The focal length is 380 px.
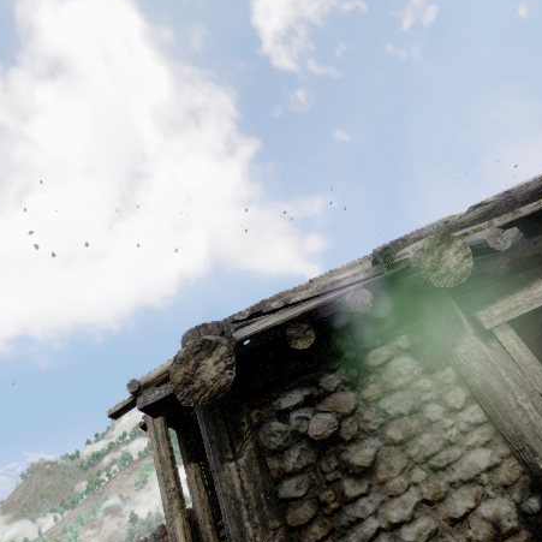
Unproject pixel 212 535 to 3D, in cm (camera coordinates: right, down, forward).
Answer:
(-137, 643, 941)

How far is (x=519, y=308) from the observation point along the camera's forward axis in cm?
414

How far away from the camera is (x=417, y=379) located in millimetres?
3818

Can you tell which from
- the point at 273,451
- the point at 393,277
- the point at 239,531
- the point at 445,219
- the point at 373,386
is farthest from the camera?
the point at 445,219

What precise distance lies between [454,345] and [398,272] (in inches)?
38.8

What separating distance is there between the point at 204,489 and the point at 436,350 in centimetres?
849

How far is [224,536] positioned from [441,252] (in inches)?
409

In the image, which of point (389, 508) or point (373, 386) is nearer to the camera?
point (389, 508)

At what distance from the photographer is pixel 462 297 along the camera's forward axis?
445 centimetres

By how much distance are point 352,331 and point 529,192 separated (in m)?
2.99

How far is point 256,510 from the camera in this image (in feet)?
10.5

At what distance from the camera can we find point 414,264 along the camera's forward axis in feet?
12.5

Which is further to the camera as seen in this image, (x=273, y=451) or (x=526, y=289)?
(x=526, y=289)

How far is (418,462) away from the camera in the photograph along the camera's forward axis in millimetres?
3389

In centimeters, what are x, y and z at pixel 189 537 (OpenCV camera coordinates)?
(-154, 518, 756)

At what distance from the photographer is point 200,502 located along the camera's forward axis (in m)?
9.80

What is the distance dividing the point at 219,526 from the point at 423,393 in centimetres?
975

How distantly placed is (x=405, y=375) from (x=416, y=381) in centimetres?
12

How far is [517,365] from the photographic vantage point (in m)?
3.88

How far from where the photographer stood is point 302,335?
152 inches

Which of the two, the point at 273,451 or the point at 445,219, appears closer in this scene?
the point at 273,451

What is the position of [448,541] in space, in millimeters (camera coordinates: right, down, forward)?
(1479, 2235, 3004)

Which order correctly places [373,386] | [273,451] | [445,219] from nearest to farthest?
[273,451]
[373,386]
[445,219]
